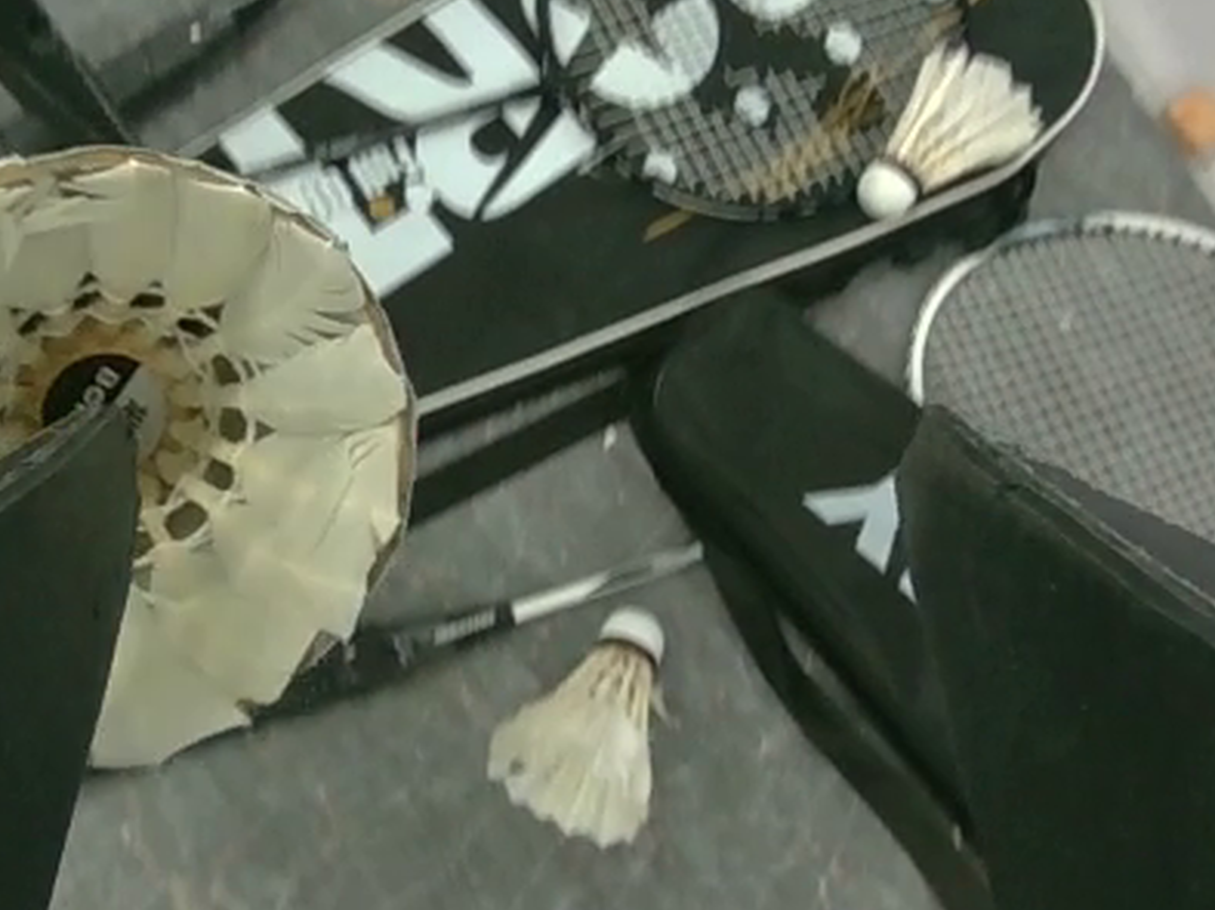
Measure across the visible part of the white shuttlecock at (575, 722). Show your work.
Real size ≈ 5.1 cm
Endpoints: (513, 717), (649, 729)
Size in pixels = √((649 − 513)² + (729 − 717)²) = 137 px
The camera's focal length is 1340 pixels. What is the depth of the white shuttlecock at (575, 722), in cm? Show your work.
Depth = focal length × real size / size in pixels = 1340 × 5.1 / 137 = 49.9 cm
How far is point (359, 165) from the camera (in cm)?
59.6
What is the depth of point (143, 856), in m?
0.490
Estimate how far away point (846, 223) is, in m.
0.635
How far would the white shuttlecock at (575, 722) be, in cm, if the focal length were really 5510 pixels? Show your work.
Depth = focal length × real size / size in pixels = 5510 × 5.1 / 137 = 205.1 cm
